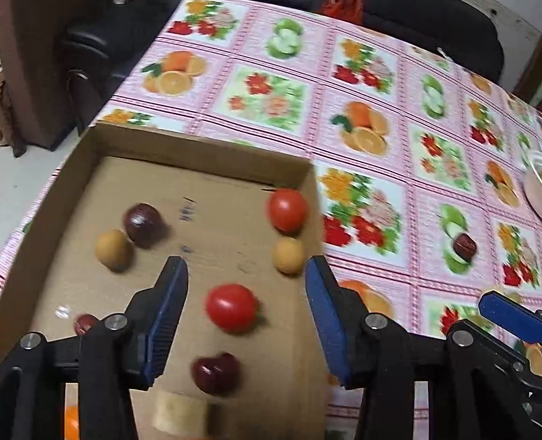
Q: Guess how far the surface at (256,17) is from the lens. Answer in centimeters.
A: Approximately 38.0 cm.
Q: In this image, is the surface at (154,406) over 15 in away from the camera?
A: No
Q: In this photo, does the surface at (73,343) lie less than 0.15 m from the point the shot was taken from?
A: Yes
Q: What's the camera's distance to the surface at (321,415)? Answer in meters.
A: About 0.150 m.
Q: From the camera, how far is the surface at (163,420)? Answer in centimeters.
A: The surface at (163,420) sits about 13.8 cm away.
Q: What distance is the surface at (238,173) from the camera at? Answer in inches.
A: About 10.6 in from the camera.
